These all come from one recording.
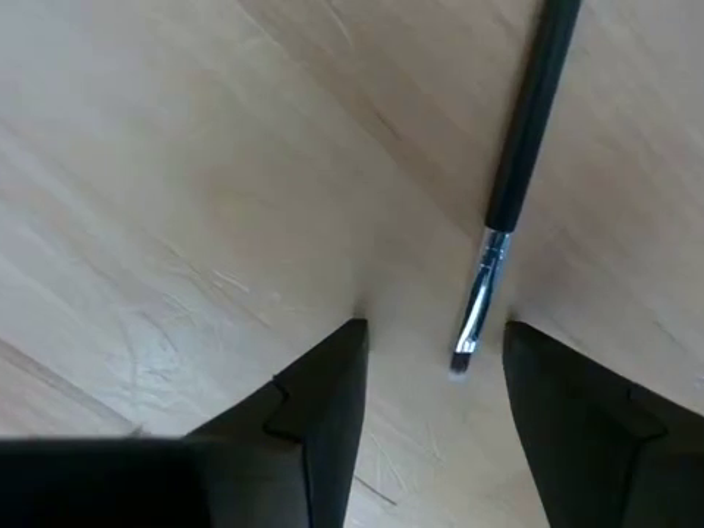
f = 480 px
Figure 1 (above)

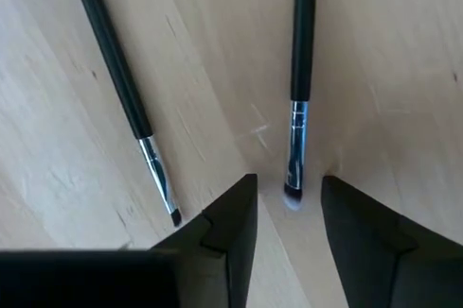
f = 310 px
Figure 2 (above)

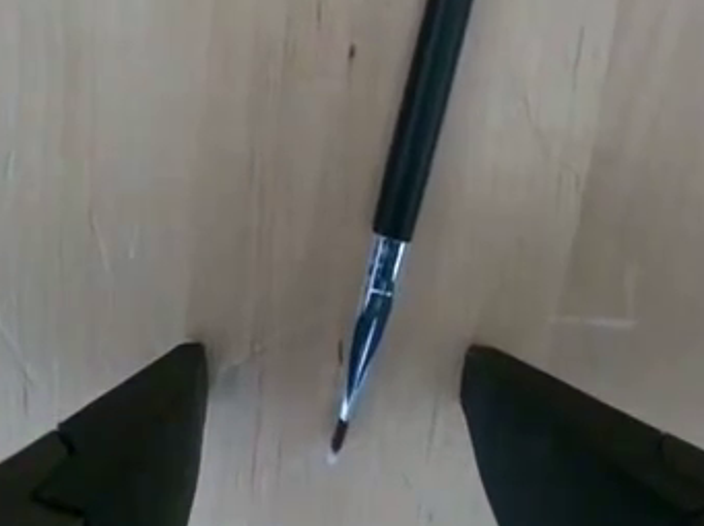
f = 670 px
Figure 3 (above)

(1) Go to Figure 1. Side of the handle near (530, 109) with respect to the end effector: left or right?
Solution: right
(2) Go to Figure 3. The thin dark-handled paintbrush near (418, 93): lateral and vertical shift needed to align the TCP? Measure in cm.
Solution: 0.6 to the right, then 4.6 up
